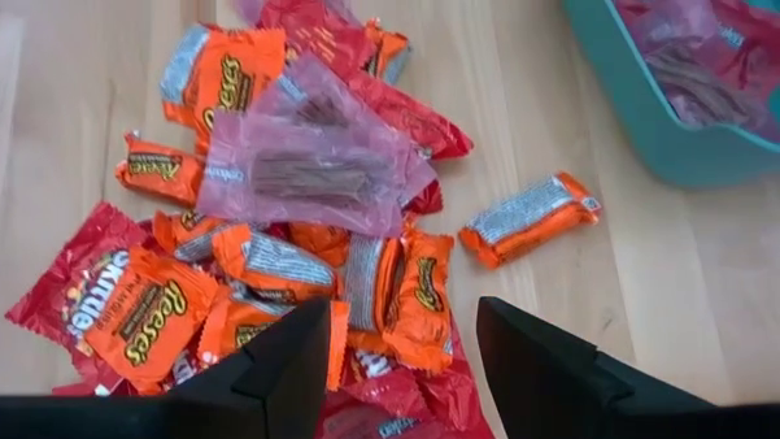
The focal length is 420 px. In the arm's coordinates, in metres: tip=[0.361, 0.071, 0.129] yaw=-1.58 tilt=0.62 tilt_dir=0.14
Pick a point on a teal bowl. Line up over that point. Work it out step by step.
Teal bowl: at (711, 156)
Going straight down, the gripper lands at: (410, 326)
Offset right in the picture ≈ 0.143 m
Offset up in the picture ≈ 0.077 m
Picture right, in the arm's axes = (cos(yaw), sin(yaw)) = (cos(-1.58), sin(-1.58)) = (-0.009, -1.000)
Picture up, in the arm's axes = (-sin(yaw), cos(yaw)) = (1.000, -0.009)
Move = offset right × picture right + offset up × picture up = 0.143 × (-0.009, -1.000) + 0.077 × (1.000, -0.009) = (0.076, -0.144) m
Goal = tip + move = (0.361, 0.071) + (0.076, -0.144) = (0.437, -0.073) m
Distance to move = √(0.076² + (-0.144)²) = 0.163 m
Lined up to begin with (within 0.02 m)? 0.163 ≥ 0.02, so no
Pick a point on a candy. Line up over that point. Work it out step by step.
Candy: at (530, 218)
Going straight down, the gripper lands at: (410, 326)
Offset right in the picture ≈ 0.066 m
Offset up in the picture ≈ 0.059 m
Picture right, in the arm's axes = (cos(yaw), sin(yaw)) = (cos(-1.58), sin(-1.58)) = (-0.009, -1.000)
Picture up, in the arm's axes = (-sin(yaw), cos(yaw)) = (1.000, -0.009)
Move = offset right × picture right + offset up × picture up = 0.066 × (-0.009, -1.000) + 0.059 × (1.000, -0.009) = (0.058, -0.067) m
Goal = tip + move = (0.361, 0.071) + (0.058, -0.067) = (0.419, 0.004) m
Distance to move = √(0.058² + (-0.067)²) = 0.089 m
Lined up to begin with (within 0.02 m)? 0.089 ≥ 0.02, so no
